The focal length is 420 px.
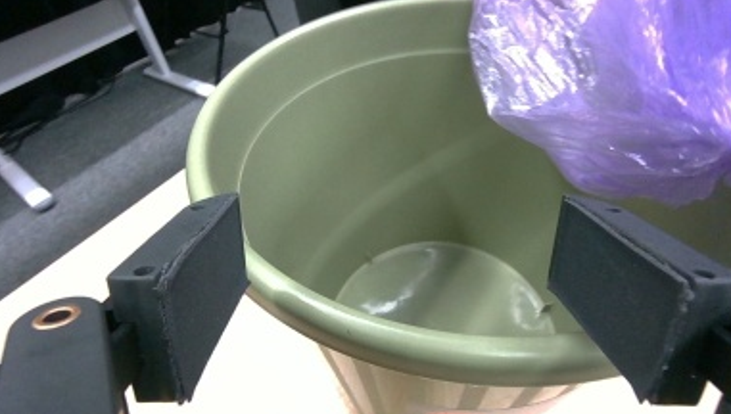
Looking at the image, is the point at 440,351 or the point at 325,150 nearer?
the point at 440,351

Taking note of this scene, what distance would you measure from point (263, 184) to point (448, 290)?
0.541ft

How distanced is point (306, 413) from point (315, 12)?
138.5 centimetres

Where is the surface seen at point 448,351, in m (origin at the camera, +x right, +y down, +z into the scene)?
(0.019, 0.034, 0.096)

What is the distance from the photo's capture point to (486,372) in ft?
0.311

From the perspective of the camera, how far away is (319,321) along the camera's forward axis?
4.14 inches

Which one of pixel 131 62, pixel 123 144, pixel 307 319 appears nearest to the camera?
pixel 307 319

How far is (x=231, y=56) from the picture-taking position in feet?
6.639

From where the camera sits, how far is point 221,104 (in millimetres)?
181

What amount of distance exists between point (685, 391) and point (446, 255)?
0.848 ft

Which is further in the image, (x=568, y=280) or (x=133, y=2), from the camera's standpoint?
(x=133, y=2)

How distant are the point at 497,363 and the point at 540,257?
0.723 ft

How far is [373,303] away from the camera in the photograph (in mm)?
307

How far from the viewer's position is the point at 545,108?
0.164 meters

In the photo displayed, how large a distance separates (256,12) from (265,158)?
2.467 metres

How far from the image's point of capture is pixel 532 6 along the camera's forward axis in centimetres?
17.8

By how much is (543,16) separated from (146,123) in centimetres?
186.6

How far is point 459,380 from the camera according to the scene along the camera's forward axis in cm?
9.8

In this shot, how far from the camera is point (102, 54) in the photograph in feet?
6.295

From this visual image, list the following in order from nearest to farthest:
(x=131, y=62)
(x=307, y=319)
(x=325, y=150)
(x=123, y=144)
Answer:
(x=307, y=319) → (x=325, y=150) → (x=123, y=144) → (x=131, y=62)

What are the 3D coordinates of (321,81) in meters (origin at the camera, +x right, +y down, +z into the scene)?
(-0.026, -0.073, 0.243)

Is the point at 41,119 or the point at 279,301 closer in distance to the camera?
the point at 279,301

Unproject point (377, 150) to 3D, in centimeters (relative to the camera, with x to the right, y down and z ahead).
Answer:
(0.8, -3.8, 28.4)
